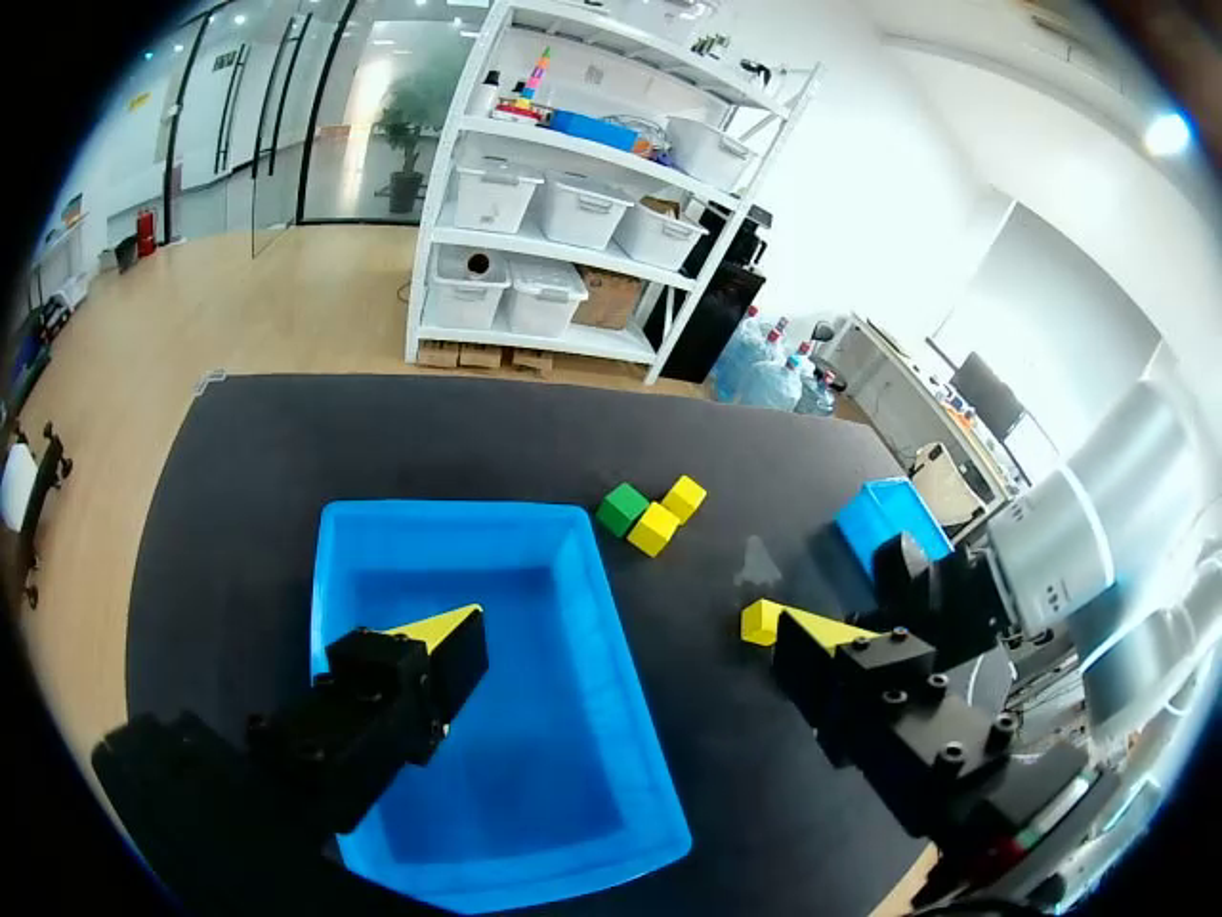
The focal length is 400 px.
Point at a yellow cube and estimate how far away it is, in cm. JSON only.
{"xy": [655, 526], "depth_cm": 33.5}
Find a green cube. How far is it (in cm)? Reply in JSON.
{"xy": [625, 505], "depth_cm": 33.9}
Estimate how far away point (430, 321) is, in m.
1.355
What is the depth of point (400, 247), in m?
1.939
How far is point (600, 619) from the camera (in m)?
0.227
